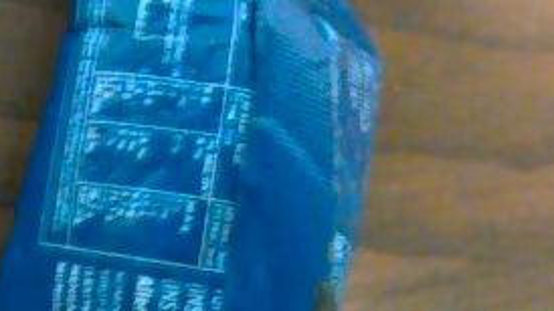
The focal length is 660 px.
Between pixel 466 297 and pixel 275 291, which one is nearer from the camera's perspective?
pixel 275 291

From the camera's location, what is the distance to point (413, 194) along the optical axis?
142mm

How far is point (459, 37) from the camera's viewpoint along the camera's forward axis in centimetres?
15.3

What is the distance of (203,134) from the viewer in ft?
0.27

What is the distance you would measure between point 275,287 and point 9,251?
0.04 metres

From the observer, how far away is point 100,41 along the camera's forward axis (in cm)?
8.4

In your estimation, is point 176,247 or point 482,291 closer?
point 176,247

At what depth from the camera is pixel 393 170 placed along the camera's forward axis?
0.459 feet

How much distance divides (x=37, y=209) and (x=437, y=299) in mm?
93

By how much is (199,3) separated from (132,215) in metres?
0.03

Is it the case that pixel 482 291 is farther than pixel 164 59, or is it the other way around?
pixel 482 291

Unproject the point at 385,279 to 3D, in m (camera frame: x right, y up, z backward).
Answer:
(0.021, -0.025, -0.137)

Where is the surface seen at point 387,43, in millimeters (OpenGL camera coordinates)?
(21, 22, -141)

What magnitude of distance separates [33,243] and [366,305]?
0.07 m

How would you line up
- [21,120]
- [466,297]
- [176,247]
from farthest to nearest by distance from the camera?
[466,297] → [21,120] → [176,247]

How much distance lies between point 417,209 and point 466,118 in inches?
0.94

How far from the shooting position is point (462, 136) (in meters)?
0.15

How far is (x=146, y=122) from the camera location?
8.1cm

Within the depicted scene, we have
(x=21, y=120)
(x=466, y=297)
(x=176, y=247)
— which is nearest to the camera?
(x=176, y=247)

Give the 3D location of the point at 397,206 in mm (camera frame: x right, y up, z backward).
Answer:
(23, -11, -140)

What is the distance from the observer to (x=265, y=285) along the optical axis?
7.9 centimetres

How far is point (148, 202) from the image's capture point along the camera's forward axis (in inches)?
3.12
